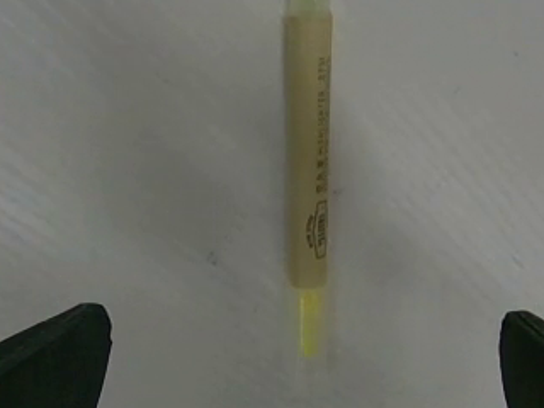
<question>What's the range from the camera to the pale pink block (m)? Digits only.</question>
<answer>Can't see any pale pink block</answer>
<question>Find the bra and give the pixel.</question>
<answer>No bra in view</answer>
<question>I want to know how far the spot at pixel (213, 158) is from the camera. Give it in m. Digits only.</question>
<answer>0.185</answer>
